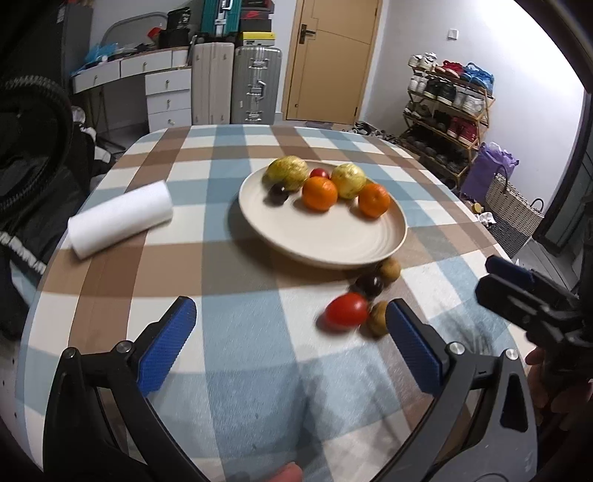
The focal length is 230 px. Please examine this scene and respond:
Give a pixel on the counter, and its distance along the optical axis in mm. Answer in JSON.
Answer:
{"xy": [230, 356], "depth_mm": 156}

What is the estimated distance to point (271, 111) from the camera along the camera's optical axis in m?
1.803

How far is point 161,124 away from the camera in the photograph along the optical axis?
1.533 m

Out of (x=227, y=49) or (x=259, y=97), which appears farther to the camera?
(x=259, y=97)

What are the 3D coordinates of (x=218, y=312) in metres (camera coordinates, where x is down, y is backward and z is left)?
(0.069, -0.184, 0.063)

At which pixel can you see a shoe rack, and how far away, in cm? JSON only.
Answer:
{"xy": [449, 108], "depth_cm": 137.0}

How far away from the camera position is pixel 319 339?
17.8 centimetres

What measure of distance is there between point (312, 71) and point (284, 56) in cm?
41.3

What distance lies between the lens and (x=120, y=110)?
1616 mm

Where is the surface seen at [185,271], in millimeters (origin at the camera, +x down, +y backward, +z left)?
(38, -208, 104)

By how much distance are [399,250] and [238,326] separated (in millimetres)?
209

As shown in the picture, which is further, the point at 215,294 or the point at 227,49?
the point at 227,49

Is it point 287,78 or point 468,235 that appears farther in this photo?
point 287,78

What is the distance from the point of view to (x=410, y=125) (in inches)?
77.26

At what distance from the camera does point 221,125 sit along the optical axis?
515 millimetres

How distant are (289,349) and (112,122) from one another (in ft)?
8.950

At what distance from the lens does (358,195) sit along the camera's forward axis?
0.317 m

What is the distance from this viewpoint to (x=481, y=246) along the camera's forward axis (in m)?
0.300

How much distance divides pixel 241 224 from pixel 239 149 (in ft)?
0.701
